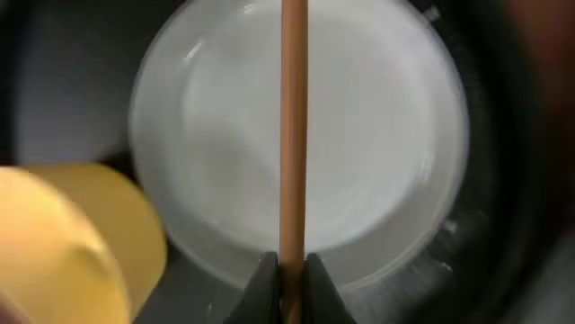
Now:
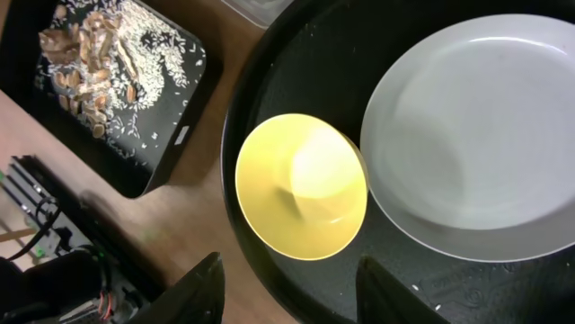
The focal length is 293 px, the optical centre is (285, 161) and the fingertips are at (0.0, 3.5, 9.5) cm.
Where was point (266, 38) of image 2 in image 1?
out of view
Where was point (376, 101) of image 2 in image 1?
[147, 112]
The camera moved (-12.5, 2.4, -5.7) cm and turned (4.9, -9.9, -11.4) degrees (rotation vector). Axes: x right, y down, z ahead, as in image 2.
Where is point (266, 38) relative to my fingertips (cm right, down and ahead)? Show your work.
In image 1: out of view, so can't triangulate
Estimated depth ≈ 27.1 cm
Right of the camera = (x - centre x) × depth / focal length = (266 - 285) × 27.1 / 293 = -1.8 cm
Down from the camera = (y - centre y) × depth / focal length = (38 - 161) × 27.1 / 293 = -11.4 cm
Offset = (right, down, depth) - fingertips = (-1.8, -11.4, 27.1) - (0.0, 3.5, 9.5) = (-1.8, -14.9, 17.6) cm
Between the fingers? no
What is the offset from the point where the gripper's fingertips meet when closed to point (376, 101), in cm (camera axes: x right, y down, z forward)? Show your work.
In image 1: (147, 112)
Lens distortion: small
Corrected for the turn = (147, 112) rotated by (-4.9, 9.9, 11.4) degrees = (215, 120)
Parallax in x = 215 - 376 = -161 px
Pixels from centre = 215 - 285 = -70 px
Depth = (focal length × move right - pixels from centre × move ahead) / parallax = (293 × (-12.5) - (-70) × (-5.7)) / (-161) = (-3662.5 - 399) / (-161) = -4061.5 / (-161) = 25.2 cm
Right of the camera = (x - centre x) × depth / focal length = (376 - 285) × 25.2 / 293 = 7.8 cm
Down from the camera = (y - centre y) × depth / focal length = (101 - 161) × 25.2 / 293 = -5.2 cm
Offset = (right, down, depth) - fingertips = (7.8, -5.2, 25.2) - (0.0, 3.5, 9.5) = (7.8, -8.7, 15.7) cm
Between the fingers? no
